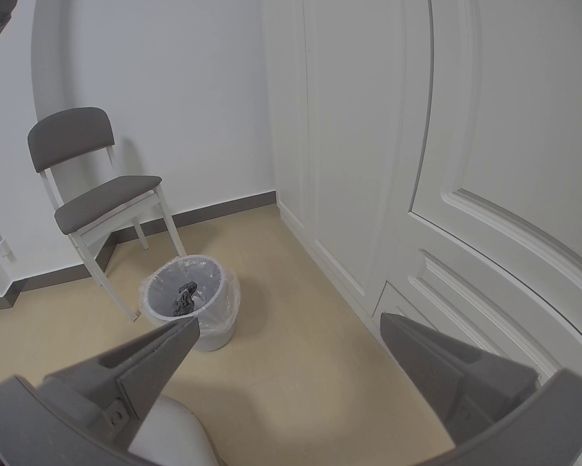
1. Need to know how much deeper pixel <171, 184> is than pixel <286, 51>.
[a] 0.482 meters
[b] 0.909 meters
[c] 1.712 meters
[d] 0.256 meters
[a] 0.482 meters
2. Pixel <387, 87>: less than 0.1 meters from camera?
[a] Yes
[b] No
[b] No
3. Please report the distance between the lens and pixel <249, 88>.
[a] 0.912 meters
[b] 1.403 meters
[a] 0.912 meters
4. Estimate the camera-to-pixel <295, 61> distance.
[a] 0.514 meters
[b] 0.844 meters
[a] 0.514 meters
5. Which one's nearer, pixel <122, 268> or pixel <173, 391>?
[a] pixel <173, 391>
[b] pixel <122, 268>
[a] pixel <173, 391>
